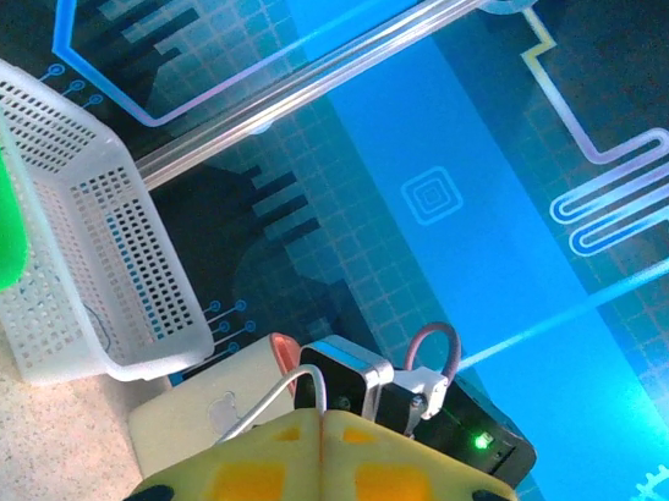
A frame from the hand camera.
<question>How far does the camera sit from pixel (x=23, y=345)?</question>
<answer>41.8 centimetres</answer>
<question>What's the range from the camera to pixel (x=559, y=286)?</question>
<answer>69.8 centimetres</answer>
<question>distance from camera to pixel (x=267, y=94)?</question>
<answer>76.4 centimetres</answer>
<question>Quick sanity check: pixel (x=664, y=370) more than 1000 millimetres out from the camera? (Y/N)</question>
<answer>N</answer>
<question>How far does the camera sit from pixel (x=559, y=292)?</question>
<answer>69.7 centimetres</answer>
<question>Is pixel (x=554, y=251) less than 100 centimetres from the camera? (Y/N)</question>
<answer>Y</answer>
